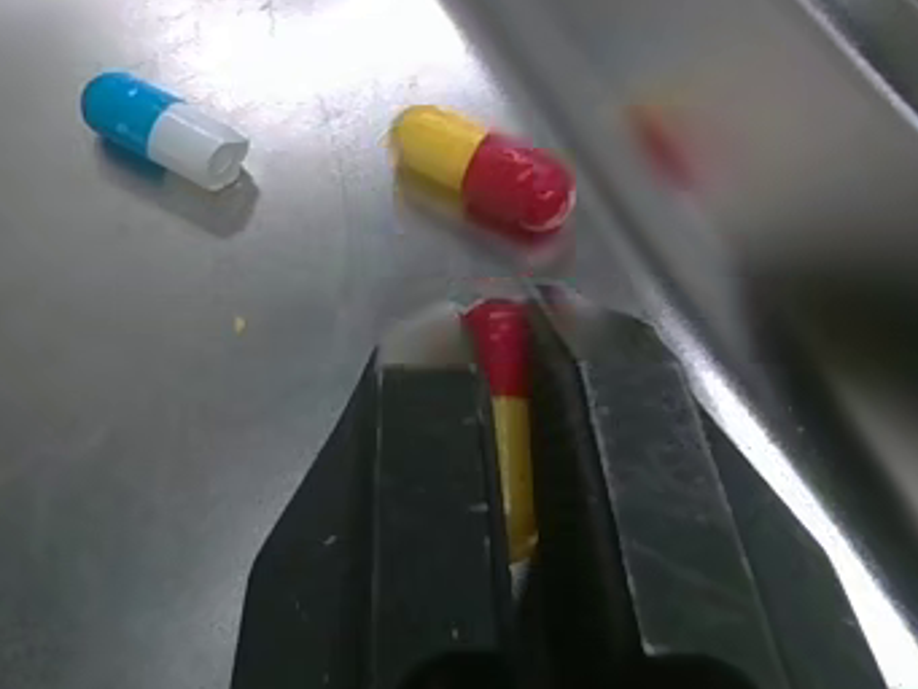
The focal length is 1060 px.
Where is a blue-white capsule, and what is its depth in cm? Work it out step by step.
Location: (138, 114)
Opposite edges: (84, 90), (241, 168)
Size in pixels = sqrt((241 - 84)^2 + (168 - 90)^2) = 175 px
Real size ≈ 1.9 cm
Depth = focal length * real size / size in pixels = 1060 * 1.9 / 175 = 11.5 cm
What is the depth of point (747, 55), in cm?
10.0
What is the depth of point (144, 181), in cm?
11.3
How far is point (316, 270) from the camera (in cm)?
10.7
